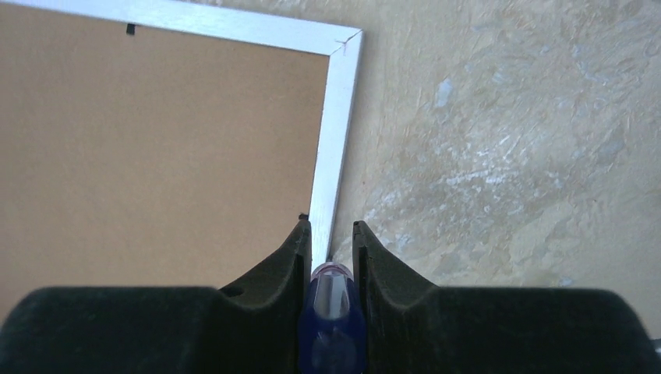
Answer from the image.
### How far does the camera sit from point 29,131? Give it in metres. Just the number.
0.232

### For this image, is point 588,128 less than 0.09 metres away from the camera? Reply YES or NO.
NO

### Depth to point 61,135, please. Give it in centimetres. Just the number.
23.0

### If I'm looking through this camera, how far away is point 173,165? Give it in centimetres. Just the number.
22.5

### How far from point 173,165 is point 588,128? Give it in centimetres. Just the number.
25.2

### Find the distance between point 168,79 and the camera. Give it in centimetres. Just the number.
20.5

